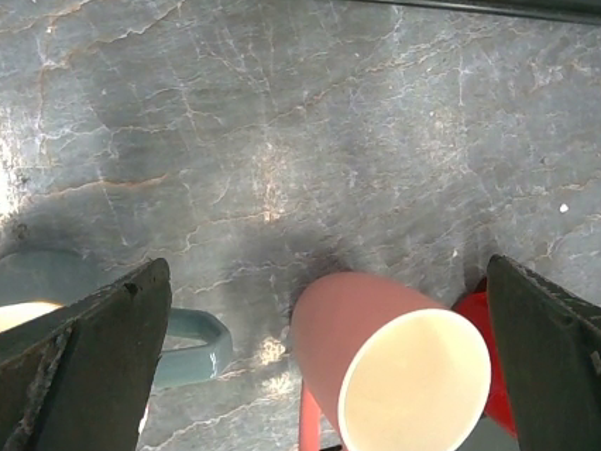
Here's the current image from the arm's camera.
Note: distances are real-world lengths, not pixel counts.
Operator: what is distance between the spot at [346, 368] and the spot at [357, 399]
No need to be exact.
Robot: The distance is about 2 in.
Operator: what is distance between the spot at [504, 136] and the spot at [329, 243]
No need to be exact.
Robot: The distance is about 6 in.
Operator: what is distance between the spot at [179, 210] and the spot at [205, 402]
No need to be exact.
Robot: The distance is about 5 in.
Operator: what is distance of the spot at [357, 399] to the camera
No need to be exact.
Robot: 11 in.
Operator: At what distance from the camera does the spot at [504, 136] appear? No need to be exact.
Robot: The depth is 14 in.
